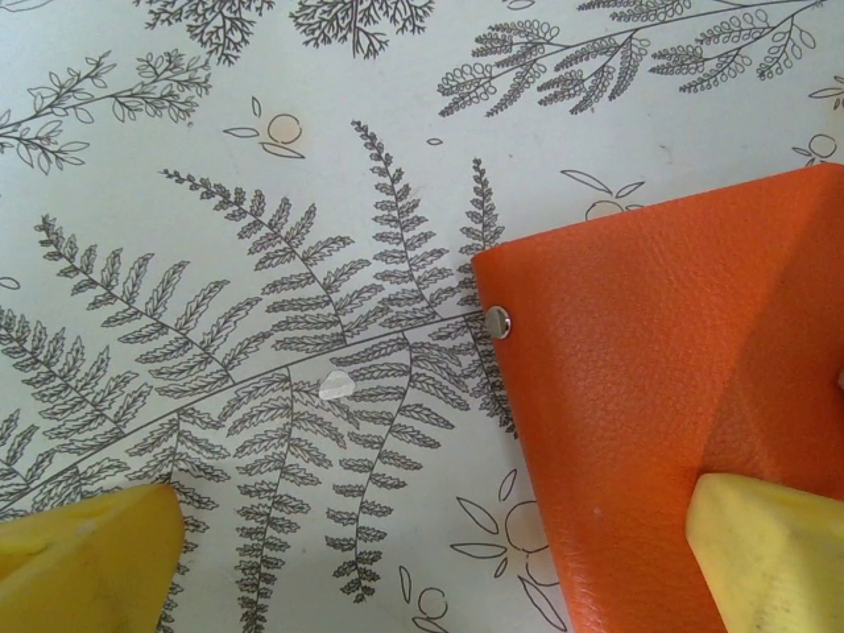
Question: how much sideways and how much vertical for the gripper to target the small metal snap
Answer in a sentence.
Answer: Move 1 cm to the right and 3 cm up.

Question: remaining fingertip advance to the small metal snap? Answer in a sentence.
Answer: That'd be 2 cm.

